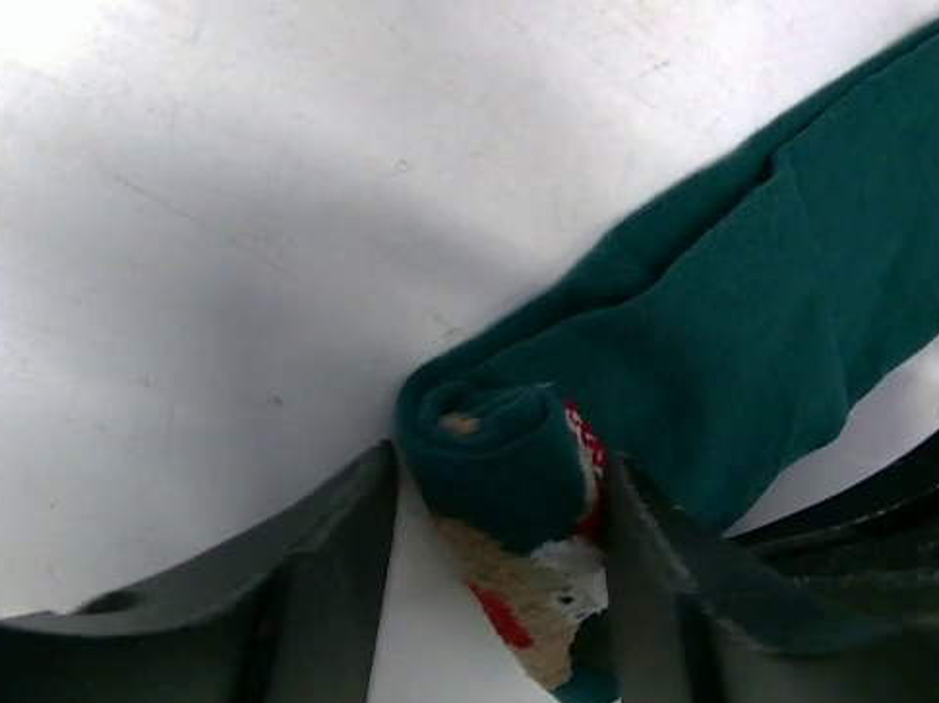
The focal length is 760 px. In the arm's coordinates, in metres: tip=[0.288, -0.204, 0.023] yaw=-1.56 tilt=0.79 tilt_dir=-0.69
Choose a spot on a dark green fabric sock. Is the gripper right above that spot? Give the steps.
Dark green fabric sock: pixel (717, 337)
Where the gripper would land: (497, 466)
Offset right in the picture ≈ 0.063 m
Offset up in the picture ≈ 0.016 m
Picture right, in the arm's axes = (cos(yaw), sin(yaw)) = (cos(-1.56), sin(-1.56)) = (0.011, -1.000)
Picture up, in the arm's axes = (-sin(yaw), cos(yaw)) = (1.000, 0.011)
Move = offset right × picture right + offset up × picture up = 0.063 × (0.011, -1.000) + 0.016 × (1.000, 0.011) = (0.017, -0.063) m
Target = tip + move = (0.288, -0.204) + (0.017, -0.063) = (0.305, -0.267) m
Distance to move = √(0.017² + (-0.063)²) = 0.065 m
Lined up (within 0.02 m)? 0.065 ≥ 0.02, so no
